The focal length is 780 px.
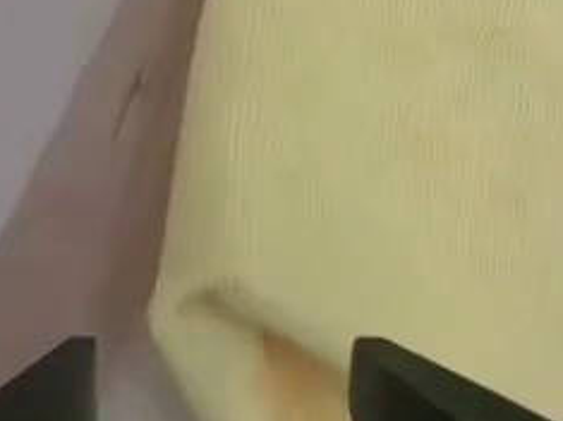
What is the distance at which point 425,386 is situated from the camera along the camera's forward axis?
9.0 cm

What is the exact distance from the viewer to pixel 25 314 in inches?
6.80

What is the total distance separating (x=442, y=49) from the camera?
0.216 metres

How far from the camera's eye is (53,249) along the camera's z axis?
177mm

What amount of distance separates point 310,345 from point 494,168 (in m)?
0.074

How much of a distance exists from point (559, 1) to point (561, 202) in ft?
0.188

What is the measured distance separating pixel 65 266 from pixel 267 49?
0.237 ft

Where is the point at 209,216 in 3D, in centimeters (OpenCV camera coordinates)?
(-1.7, 0.1, 17.9)

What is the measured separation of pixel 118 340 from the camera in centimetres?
18.0

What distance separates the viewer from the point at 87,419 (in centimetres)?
8.8

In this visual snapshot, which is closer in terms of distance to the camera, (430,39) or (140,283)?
(140,283)

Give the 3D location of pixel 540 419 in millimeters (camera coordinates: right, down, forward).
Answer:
(26, 21, 84)

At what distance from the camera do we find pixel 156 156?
19.0cm

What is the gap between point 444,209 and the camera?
0.211 meters

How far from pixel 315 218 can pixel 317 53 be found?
0.138 ft

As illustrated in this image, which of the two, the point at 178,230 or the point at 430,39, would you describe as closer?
the point at 178,230

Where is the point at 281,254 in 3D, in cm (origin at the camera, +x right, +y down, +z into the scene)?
(-0.1, 1.0, 18.5)

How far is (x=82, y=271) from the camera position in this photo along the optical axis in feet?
0.588

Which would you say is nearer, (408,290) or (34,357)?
(34,357)

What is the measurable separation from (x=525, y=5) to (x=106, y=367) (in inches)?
5.94

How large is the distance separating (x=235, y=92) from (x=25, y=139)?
0.169 feet
